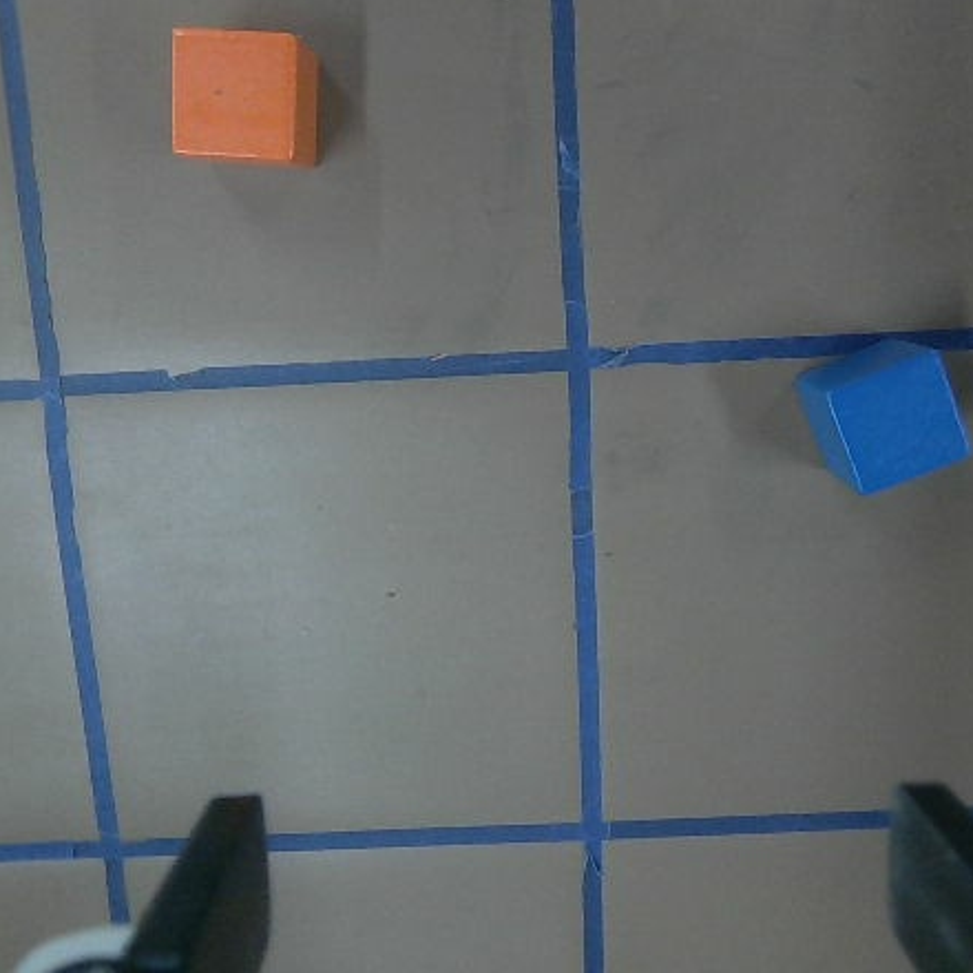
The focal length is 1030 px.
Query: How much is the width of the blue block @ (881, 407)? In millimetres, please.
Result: ~57 mm
